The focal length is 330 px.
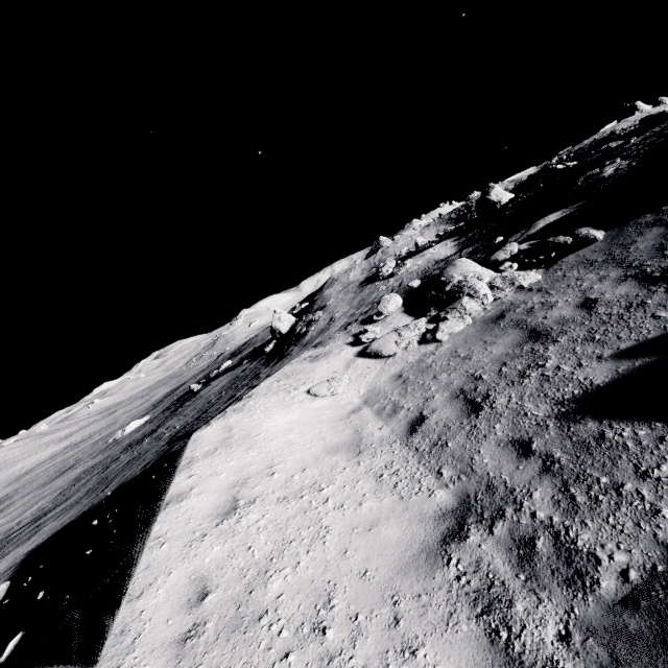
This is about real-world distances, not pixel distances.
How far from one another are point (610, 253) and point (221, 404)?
1121 inches

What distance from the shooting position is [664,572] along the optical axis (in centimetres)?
250

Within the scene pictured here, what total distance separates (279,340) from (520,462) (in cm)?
3817

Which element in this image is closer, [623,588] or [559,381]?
[623,588]

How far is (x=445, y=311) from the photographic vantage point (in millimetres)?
9633

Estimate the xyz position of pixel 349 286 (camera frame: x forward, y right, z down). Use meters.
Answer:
(38.31, 1.74, -5.45)

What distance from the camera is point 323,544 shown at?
395 cm

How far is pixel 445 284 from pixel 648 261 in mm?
4833

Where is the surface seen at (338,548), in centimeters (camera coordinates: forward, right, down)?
(382, 5, 246)

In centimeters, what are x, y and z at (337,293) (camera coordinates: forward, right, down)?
(3884, 42, -467)

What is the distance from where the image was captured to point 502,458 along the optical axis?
14.0ft

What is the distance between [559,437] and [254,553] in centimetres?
400

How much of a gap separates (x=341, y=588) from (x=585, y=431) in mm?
3284

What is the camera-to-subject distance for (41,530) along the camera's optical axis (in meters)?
27.0

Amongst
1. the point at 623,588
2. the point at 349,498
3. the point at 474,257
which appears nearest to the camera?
the point at 623,588

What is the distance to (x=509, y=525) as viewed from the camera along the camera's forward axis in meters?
3.46

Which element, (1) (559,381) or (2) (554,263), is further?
(2) (554,263)

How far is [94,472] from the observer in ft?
126

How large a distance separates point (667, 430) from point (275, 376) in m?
8.29

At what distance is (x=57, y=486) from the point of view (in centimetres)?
4216

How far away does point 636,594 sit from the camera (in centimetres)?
248

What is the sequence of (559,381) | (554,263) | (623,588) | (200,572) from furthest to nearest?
(554,263), (559,381), (200,572), (623,588)

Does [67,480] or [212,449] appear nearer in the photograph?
[212,449]
